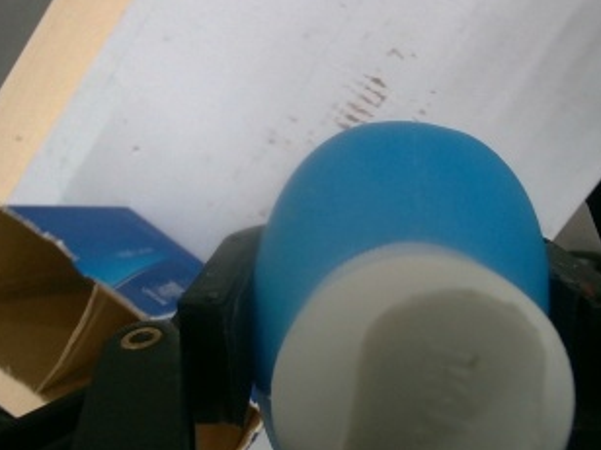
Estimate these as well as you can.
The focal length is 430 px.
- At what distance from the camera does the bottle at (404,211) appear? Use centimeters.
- 7.0 centimeters
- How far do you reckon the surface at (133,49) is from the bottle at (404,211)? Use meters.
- 0.484 meters
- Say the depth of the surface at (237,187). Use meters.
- 0.461 meters
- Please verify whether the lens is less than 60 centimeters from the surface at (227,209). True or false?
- true
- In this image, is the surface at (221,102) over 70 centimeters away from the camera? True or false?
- false
